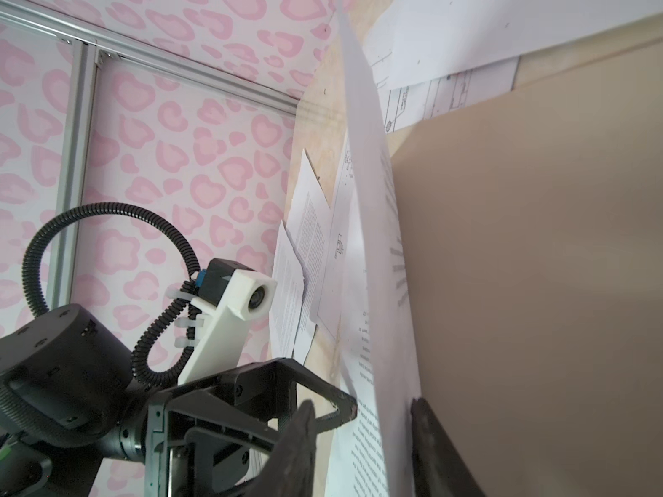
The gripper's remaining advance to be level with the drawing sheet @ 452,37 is 0.14 metres.
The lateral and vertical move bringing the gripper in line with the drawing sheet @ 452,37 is 0.06 metres right and 0.12 metres up.
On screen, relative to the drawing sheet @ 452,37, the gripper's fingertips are lower.
